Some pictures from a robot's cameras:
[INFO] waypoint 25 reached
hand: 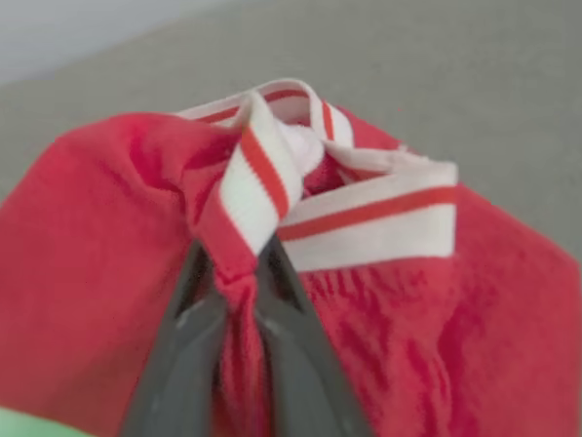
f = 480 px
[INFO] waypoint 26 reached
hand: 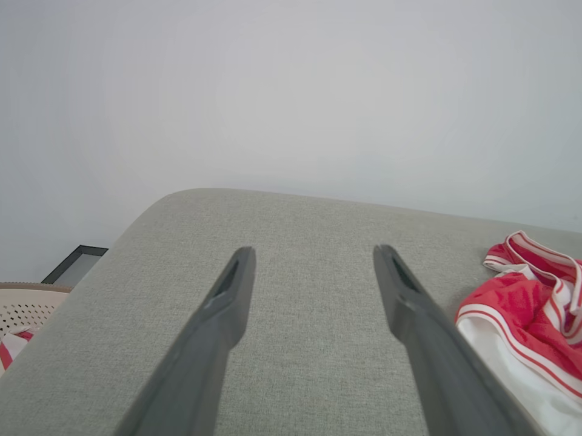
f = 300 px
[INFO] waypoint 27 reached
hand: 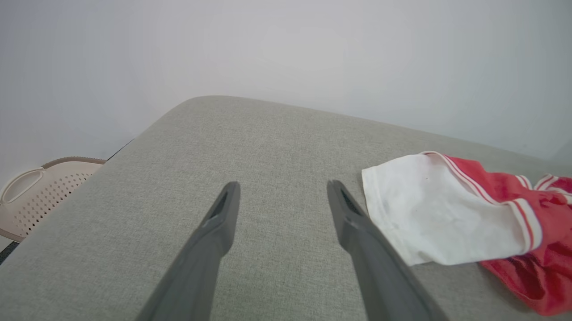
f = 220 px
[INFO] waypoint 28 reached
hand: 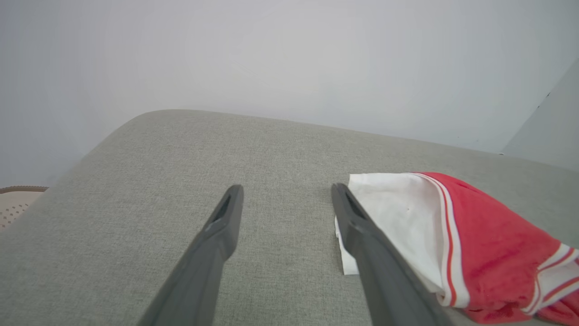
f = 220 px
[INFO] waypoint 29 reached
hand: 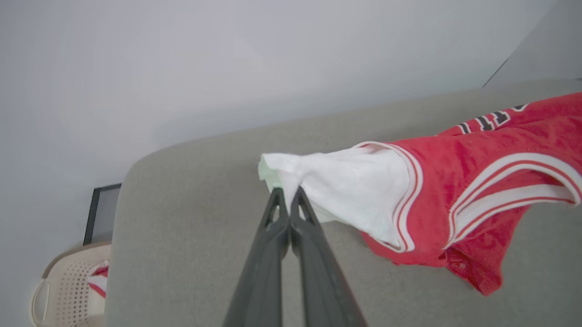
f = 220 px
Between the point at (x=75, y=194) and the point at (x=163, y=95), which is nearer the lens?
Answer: the point at (x=163, y=95)
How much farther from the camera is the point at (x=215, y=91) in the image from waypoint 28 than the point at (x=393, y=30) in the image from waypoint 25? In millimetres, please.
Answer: 135 mm
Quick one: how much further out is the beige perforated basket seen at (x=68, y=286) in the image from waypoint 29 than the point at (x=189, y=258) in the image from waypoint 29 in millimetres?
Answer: 249 mm
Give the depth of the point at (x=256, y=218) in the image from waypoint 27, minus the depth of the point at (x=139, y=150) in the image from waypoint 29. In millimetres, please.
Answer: -399 mm
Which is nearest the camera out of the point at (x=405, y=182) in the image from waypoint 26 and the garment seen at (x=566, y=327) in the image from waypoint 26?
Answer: the garment seen at (x=566, y=327) in the image from waypoint 26
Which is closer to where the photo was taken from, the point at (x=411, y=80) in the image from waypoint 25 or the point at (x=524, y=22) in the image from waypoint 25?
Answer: the point at (x=411, y=80) in the image from waypoint 25
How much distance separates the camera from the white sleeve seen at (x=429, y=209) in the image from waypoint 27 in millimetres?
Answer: 217 mm
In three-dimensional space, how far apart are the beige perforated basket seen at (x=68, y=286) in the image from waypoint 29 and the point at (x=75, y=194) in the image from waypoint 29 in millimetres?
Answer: 275 mm
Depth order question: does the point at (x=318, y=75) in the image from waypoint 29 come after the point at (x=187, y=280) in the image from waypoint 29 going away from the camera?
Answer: yes
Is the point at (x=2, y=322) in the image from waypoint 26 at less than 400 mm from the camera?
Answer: no
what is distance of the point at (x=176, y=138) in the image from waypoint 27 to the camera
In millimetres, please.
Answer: 338 mm
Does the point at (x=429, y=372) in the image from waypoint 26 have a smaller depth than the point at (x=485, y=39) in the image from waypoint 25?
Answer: yes
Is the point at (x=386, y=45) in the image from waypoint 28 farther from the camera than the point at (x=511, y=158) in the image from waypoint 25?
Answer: yes
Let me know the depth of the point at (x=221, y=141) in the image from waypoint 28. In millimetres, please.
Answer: 365 mm
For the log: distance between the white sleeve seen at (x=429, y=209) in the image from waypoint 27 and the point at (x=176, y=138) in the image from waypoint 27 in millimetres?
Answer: 345 mm
